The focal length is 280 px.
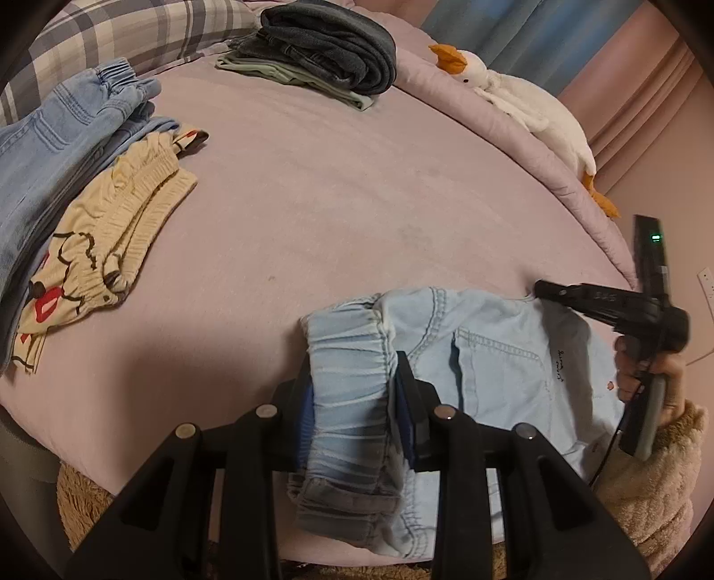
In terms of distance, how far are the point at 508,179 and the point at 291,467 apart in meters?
0.544

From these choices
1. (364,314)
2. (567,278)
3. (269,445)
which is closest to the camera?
(269,445)

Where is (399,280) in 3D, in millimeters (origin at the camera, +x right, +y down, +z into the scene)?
(28, -8, 186)

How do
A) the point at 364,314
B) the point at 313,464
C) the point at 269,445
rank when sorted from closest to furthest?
the point at 269,445 < the point at 313,464 < the point at 364,314

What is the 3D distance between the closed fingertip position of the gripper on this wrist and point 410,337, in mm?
33

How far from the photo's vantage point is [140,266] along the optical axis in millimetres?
118

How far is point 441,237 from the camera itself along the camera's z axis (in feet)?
0.763

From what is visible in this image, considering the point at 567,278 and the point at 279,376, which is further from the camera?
the point at 567,278

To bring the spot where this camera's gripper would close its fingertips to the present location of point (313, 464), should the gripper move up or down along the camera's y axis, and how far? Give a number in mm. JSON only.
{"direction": "down", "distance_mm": 30}

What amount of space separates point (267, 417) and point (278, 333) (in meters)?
0.066

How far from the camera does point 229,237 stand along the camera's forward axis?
0.150 m

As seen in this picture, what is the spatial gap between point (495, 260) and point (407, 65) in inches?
17.47

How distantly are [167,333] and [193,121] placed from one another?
0.675 ft

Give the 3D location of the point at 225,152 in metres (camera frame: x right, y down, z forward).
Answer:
(-0.107, -0.113, 0.182)

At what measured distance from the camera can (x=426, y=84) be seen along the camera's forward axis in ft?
1.394

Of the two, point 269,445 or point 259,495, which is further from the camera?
point 269,445

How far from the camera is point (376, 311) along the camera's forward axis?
0.117 meters

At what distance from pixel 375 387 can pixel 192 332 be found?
0.300 ft

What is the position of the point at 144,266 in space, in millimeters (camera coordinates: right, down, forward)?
(-119, -14, 119)

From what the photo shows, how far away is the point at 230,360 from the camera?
0.119 meters

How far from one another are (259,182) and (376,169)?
4.64 inches

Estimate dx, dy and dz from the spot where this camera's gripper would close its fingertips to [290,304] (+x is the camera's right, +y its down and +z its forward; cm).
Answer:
(-3.7, -2.8, 1.5)

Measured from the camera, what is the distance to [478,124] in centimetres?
47.3

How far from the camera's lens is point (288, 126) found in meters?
0.229

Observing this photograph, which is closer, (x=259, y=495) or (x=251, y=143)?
(x=259, y=495)

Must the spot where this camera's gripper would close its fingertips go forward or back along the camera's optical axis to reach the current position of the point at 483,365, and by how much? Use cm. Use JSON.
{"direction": "forward", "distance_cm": 3.2}

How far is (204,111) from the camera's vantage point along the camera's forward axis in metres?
0.198
